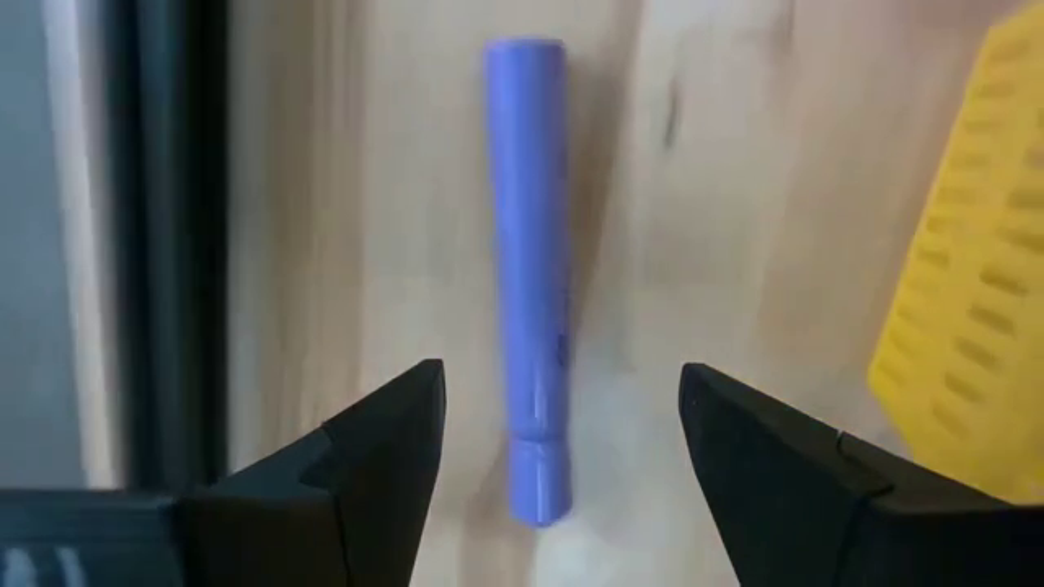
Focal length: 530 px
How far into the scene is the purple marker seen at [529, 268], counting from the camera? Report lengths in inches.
~5 in

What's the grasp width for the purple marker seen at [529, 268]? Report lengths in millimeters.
~16 mm

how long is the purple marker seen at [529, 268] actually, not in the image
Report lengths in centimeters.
~11 cm

